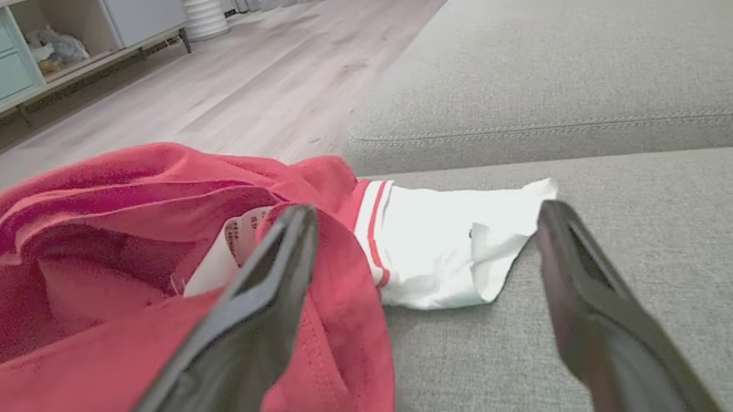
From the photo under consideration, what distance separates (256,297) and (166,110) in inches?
86.97

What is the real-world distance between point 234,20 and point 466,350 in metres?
3.860

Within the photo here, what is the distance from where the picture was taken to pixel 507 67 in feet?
1.956

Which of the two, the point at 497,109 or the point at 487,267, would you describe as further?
the point at 497,109

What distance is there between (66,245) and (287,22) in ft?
10.528

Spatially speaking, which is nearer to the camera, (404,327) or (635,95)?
(404,327)

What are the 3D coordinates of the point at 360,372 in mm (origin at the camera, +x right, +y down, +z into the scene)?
(-2, 61, 205)

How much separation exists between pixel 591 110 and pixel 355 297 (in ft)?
1.279

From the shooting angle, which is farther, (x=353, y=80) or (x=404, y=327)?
(x=353, y=80)

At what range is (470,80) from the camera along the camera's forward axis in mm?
598

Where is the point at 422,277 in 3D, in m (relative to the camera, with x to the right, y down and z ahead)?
(0.028, 0.035, 0.268)

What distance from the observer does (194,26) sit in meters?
3.232

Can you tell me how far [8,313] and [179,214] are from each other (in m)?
0.092

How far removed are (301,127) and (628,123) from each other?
124.0 centimetres

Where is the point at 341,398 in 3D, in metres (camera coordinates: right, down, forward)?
(-0.008, 0.065, 0.191)

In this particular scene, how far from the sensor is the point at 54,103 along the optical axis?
104.02 inches

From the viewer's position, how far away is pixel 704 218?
267 millimetres

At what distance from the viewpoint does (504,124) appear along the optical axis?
1.750 ft

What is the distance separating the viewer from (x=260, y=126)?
1721mm

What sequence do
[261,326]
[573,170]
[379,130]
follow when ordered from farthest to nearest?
[379,130] → [573,170] → [261,326]

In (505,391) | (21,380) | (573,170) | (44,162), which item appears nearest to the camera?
(505,391)

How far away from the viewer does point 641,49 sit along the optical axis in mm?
549

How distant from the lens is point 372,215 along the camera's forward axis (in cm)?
33.6
